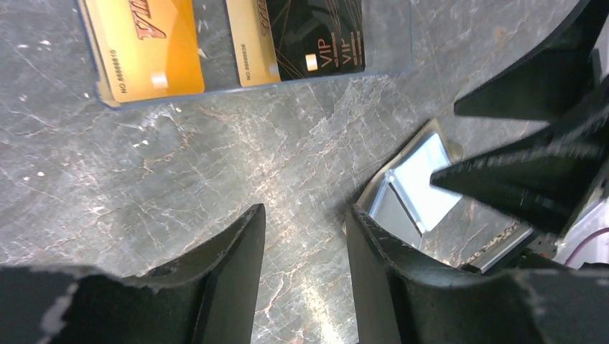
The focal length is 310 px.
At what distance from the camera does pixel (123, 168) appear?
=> 209 millimetres.
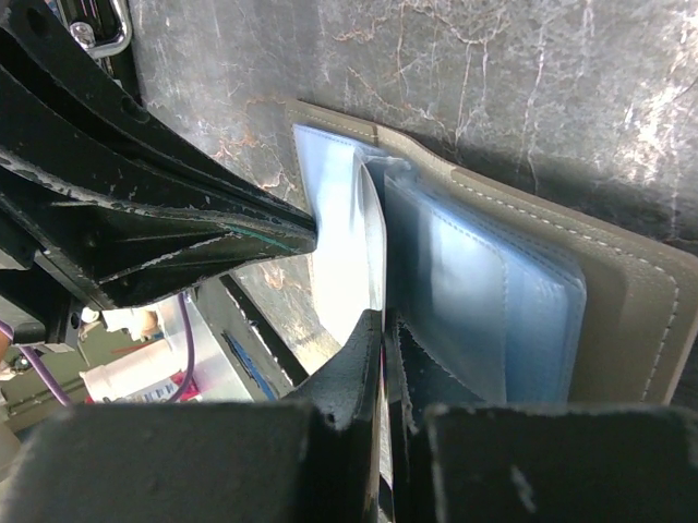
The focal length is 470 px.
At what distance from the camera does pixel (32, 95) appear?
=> 121 millimetres.
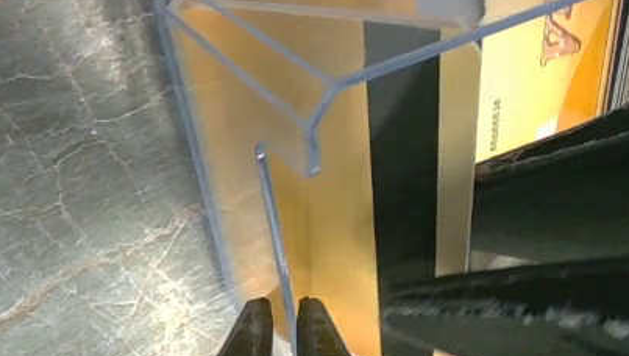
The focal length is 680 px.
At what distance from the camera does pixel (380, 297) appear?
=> 134 millimetres.
